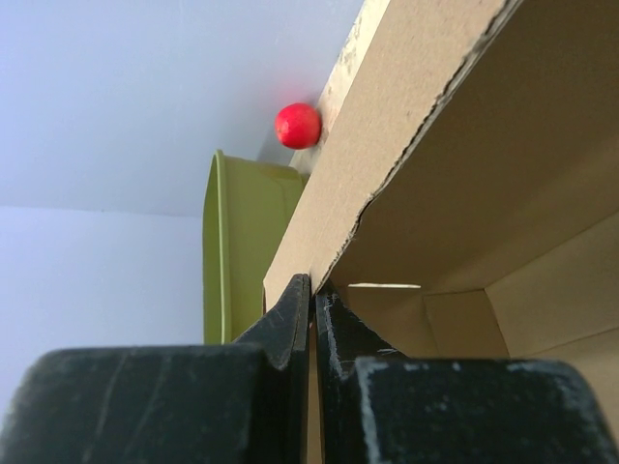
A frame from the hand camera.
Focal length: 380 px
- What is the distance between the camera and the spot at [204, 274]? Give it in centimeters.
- 78.7 cm.
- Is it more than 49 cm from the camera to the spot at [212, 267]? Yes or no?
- Yes.
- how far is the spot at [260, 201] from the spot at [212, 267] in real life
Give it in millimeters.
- 265 mm.
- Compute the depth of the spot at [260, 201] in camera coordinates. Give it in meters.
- 0.601 m.
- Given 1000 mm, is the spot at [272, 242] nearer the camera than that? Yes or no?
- Yes.
